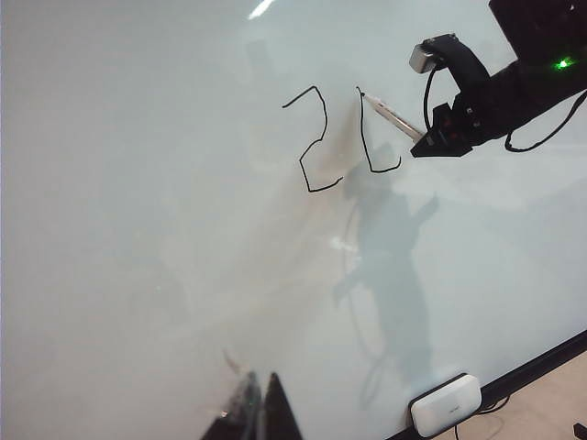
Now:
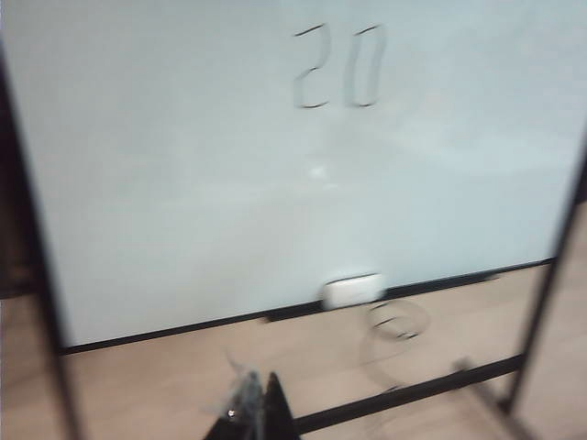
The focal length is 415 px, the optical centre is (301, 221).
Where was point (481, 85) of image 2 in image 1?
hidden
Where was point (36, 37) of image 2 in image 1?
out of view
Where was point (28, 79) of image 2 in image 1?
out of view
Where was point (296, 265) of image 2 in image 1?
[364, 393]
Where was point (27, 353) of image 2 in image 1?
out of view
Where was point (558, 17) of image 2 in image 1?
out of view
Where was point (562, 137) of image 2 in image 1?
out of view
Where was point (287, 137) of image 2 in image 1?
[307, 234]
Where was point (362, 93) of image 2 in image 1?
[383, 152]
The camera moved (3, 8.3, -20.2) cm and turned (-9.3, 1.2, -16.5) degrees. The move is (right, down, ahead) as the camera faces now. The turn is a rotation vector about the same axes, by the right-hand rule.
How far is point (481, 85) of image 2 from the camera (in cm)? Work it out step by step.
In image 1: hidden, so can't triangulate
Depth by eye ≈ 87.3 cm
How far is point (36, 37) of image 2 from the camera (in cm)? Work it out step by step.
In image 1: out of view, so can't triangulate
Depth by eye ≈ 61.9 cm
